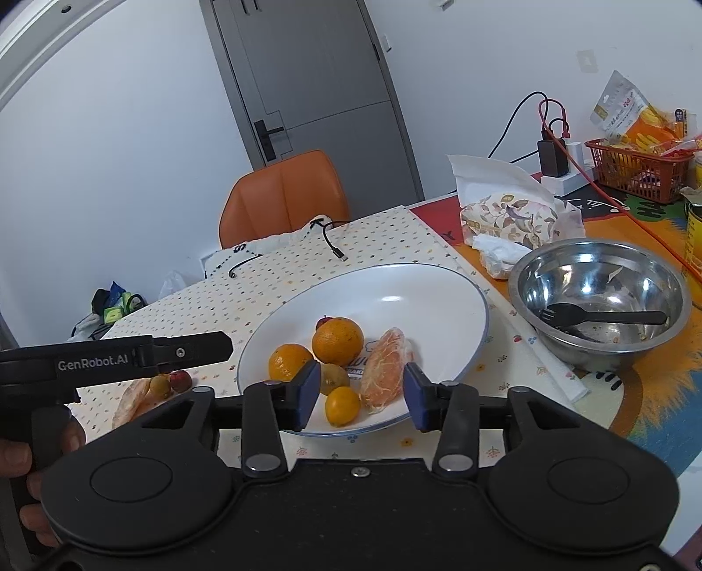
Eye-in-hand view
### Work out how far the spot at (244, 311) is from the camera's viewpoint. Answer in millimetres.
438mm

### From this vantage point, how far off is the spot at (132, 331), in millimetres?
520mm

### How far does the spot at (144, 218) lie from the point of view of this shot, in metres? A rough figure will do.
1.59m

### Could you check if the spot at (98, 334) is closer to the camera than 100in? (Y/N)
Y

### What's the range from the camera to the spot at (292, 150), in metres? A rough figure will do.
1.64m

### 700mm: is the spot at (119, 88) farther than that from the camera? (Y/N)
Y

